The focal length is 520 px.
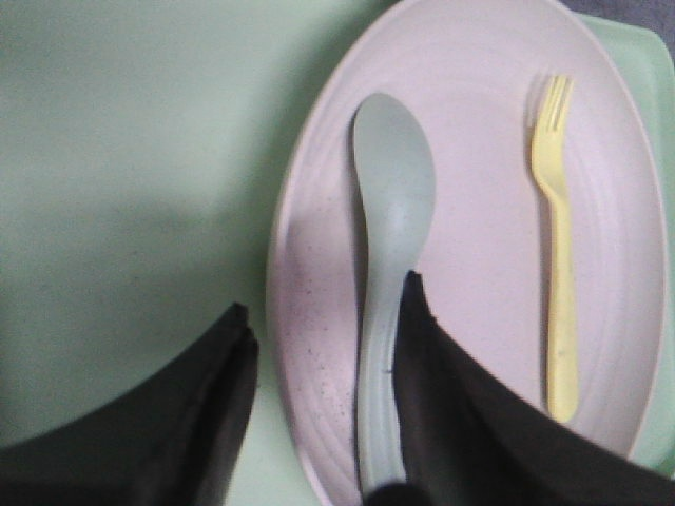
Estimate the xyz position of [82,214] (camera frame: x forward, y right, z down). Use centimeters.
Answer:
(13.7, -6.7, -0.4)

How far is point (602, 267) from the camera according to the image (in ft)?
0.899

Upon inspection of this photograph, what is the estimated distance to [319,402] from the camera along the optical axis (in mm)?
170

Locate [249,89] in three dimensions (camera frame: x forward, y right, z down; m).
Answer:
(0.163, -0.028, -0.044)

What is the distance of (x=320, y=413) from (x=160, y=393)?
0.315ft

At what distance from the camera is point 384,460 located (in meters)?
0.184

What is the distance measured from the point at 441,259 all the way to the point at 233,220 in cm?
9.1

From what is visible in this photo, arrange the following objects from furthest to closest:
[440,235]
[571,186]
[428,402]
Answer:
[571,186]
[440,235]
[428,402]

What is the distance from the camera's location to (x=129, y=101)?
0.470 ft

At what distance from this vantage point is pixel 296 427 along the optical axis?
0.146 metres

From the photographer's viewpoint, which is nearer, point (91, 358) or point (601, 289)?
point (91, 358)

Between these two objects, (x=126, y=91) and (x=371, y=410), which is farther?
(x=371, y=410)

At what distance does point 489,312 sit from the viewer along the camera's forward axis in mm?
228

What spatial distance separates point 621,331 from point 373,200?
175mm

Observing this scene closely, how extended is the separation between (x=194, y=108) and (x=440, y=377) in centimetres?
10.5

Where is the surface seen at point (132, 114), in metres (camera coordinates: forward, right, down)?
(0.144, -0.057, -0.032)

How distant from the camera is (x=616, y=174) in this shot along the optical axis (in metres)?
0.263

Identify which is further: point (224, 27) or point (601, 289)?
point (601, 289)

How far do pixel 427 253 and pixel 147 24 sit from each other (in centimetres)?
12.6

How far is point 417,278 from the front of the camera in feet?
0.438

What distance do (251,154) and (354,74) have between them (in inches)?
1.59

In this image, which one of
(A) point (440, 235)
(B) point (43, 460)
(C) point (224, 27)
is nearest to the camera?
(B) point (43, 460)

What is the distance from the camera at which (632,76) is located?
312 millimetres
